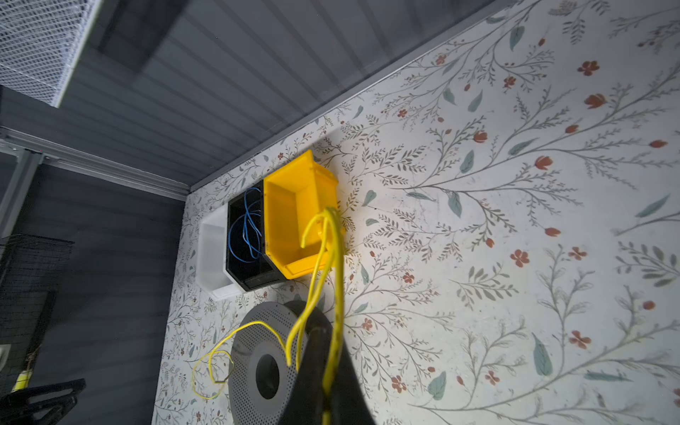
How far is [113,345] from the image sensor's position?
669mm

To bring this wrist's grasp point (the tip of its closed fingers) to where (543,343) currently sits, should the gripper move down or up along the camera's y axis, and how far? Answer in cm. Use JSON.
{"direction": "down", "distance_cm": 7.7}

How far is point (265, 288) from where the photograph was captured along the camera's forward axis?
505mm

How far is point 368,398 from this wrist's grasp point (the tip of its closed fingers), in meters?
0.311

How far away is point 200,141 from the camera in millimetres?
663

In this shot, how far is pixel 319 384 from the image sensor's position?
0.066m

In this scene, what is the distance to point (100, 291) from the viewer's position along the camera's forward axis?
670 millimetres

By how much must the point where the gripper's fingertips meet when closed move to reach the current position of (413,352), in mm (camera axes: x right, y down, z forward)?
(111, 126, 213)

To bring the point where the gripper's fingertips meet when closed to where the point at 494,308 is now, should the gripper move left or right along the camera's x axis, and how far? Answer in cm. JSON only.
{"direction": "right", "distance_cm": 18.9}

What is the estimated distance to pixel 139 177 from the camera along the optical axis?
31.13 inches

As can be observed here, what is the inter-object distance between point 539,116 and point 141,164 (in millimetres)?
967

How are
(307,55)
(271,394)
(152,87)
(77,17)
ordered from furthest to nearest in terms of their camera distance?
(152,87)
(307,55)
(271,394)
(77,17)

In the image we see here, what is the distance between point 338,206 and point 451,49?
0.967 feet

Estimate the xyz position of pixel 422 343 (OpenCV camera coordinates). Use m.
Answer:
(0.121, 0.162, 0.304)

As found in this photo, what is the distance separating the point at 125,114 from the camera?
0.557 m

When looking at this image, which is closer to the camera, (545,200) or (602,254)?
(602,254)

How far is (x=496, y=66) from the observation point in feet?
1.067

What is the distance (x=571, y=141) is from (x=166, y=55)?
609mm

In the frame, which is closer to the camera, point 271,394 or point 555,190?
point 555,190

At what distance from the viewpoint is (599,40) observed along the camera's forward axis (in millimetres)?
266

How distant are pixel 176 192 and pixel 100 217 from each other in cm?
22.0

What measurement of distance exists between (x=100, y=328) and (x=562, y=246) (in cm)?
99.8

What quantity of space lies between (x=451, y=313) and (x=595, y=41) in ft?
1.088

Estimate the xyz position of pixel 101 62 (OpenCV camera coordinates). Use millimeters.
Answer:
(-413, -248, 434)

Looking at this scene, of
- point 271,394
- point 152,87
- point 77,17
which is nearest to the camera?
point 77,17

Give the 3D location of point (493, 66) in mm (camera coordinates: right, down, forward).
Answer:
(228, -181, 327)

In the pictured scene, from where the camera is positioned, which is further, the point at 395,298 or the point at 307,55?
the point at 307,55
